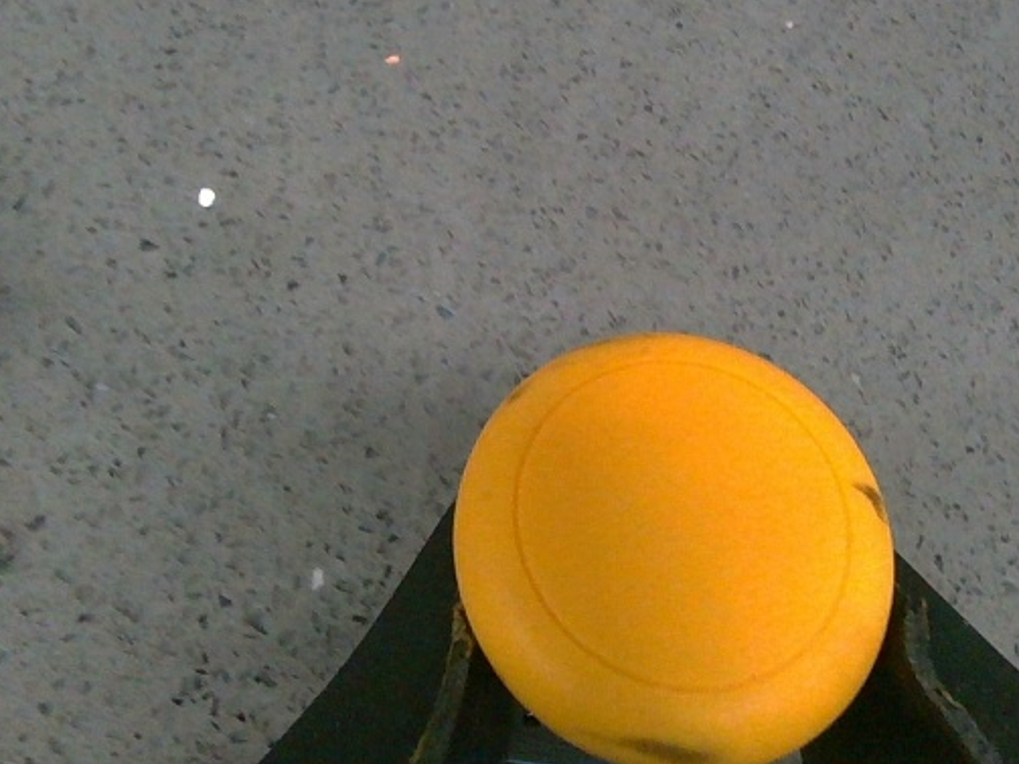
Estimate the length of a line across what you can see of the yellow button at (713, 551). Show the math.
Actual size ~ 3.8 cm
Opposite edges: (454, 551), (892, 551)
Apparent size = 892 - 454 = 438 px
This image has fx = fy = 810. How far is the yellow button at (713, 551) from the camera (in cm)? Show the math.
Distance = focal length * actual size / apparent size = 810 * 3.8 / 438 = 7.0 cm
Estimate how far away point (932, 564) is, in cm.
17.1
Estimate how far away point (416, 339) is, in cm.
17.1
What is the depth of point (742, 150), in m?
0.220
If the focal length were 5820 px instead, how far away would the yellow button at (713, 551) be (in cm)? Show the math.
Distance = focal length * actual size / apparent size = 5820 * 3.8 / 438 = 50.5 cm
